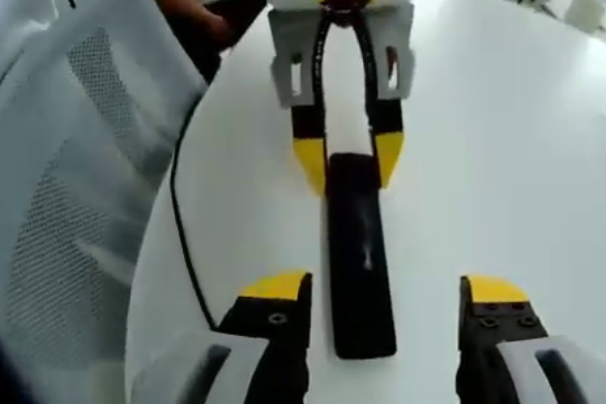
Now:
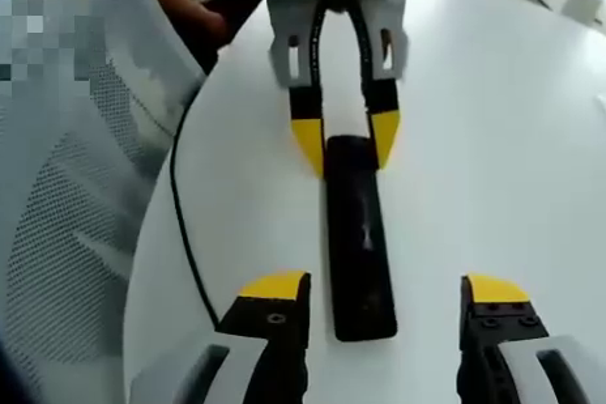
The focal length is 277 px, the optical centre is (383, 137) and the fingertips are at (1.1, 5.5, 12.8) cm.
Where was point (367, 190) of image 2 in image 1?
[369, 210]
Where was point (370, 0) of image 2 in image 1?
[376, 17]
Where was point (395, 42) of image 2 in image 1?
[400, 61]
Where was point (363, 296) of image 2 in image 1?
[363, 316]
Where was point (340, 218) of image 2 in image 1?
[341, 237]
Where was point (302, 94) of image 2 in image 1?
[304, 113]
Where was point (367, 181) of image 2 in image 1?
[369, 201]
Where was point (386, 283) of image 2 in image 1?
[386, 303]
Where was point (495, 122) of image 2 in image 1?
[498, 135]
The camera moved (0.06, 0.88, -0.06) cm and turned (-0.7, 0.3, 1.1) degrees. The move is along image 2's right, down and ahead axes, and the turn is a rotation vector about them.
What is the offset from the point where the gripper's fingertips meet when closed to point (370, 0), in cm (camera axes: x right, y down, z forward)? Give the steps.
In image 1: (376, 17)
Lens distortion: too large to triangulate
Depth ≈ 16.4 cm
Right of the camera ≈ -0.9 cm
Down from the camera ≈ -8.9 cm
Offset = (right, down, depth) - fingertips = (-0.9, -8.9, 16.4) - (1.1, 5.5, 12.8) = (-2.0, -14.4, 3.6) cm
Between the fingers? no
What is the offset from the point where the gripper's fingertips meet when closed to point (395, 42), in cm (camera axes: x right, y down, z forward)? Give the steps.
In image 1: (400, 61)
Lens distortion: too large to triangulate
Depth ≈ 17.7 cm
Right of the camera ≈ 0.8 cm
Down from the camera ≈ -6.3 cm
Offset = (right, down, depth) - fingertips = (0.8, -6.3, 17.7) - (1.1, 5.5, 12.8) = (-0.3, -11.8, 4.9) cm
Between the fingers? no
